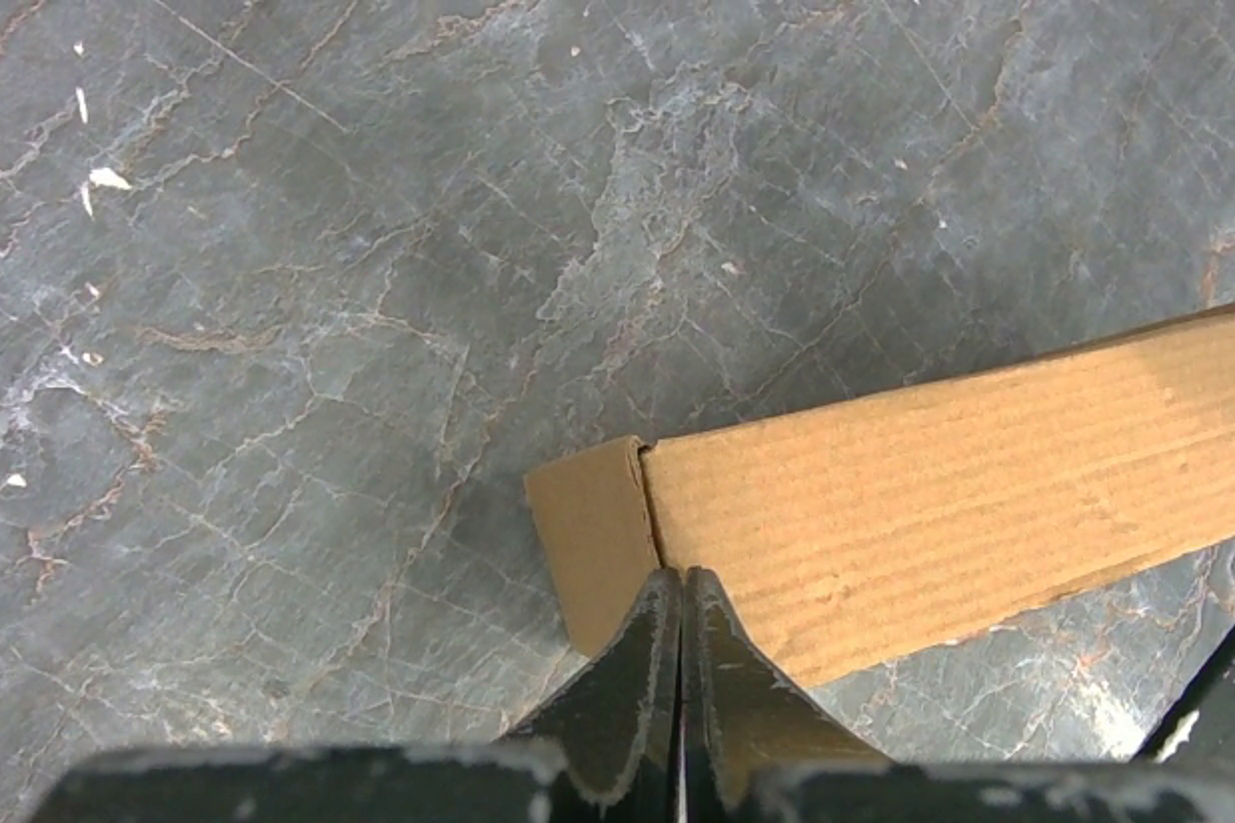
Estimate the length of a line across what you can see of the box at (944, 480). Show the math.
True size ≈ 4.9 cm
Edges: (924, 386), (977, 630)
Size in pixels = √((977 − 924)² + (630 − 386)²) = 250 px
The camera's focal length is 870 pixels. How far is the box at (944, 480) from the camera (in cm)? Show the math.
Depth = focal length × true size ÷ size in pixels = 870 × 4.9 ÷ 250 = 17.1 cm
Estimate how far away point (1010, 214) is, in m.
0.296
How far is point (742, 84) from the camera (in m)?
0.260
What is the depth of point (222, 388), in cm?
20.7
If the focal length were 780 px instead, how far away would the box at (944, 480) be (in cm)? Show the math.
Depth = focal length × true size ÷ size in pixels = 780 × 4.9 ÷ 250 = 15.3 cm
